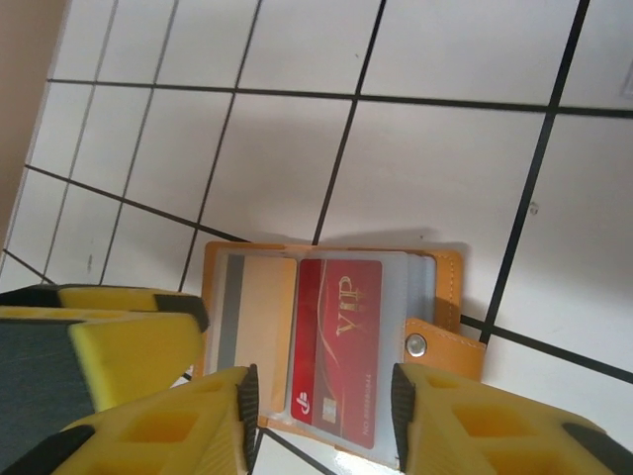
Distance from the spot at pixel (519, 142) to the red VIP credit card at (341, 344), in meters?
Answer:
~0.125 m
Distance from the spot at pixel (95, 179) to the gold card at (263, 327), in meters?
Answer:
~0.246 m
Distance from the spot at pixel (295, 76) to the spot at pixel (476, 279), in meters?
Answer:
~0.165 m
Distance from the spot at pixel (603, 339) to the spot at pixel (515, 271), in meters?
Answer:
~0.040 m
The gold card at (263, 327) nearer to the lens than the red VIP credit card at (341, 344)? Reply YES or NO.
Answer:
NO
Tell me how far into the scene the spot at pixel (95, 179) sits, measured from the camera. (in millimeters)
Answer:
~359 mm
